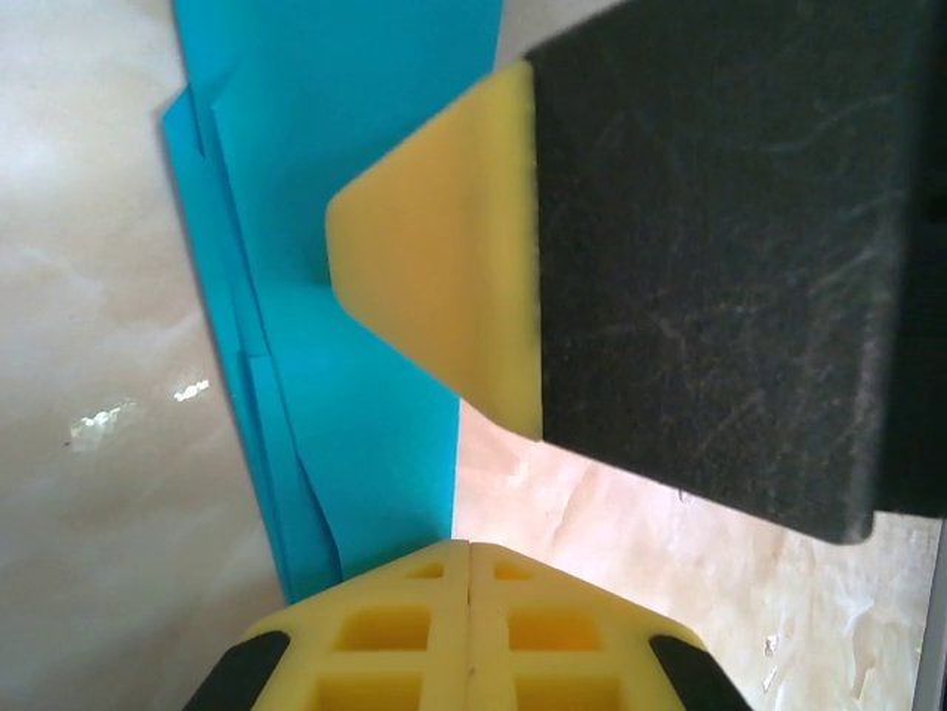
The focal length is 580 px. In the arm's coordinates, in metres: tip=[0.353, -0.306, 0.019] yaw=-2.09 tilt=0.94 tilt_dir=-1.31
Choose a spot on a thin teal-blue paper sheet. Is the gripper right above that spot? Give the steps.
Thin teal-blue paper sheet: pixel (304, 88)
Going straight down, the gripper lands at: (438, 566)
Gap right in the picture ≈ -0.030 m
Gap up in the picture ≈ 0.075 m
Picture right, in the arm's axes = (cos(yaw), sin(yaw)) = (cos(-2.09), sin(-2.09)) = (-0.496, -0.868)
Picture up, in the arm's axes = (-sin(yaw), cos(yaw)) = (0.868, -0.496)
Move = gap right × picture right + gap up × picture up = -0.030 × (-0.496, -0.868) + 0.075 × (0.868, -0.496) = (0.080, -0.011) m
Goal = tip + move = (0.353, -0.306) + (0.080, -0.011) = (0.433, -0.317) m
Length of the move = √(0.080² + (-0.011)²) = 0.081 m
Lined up (within 0.02 m)? 0.081 ≥ 0.02, so no
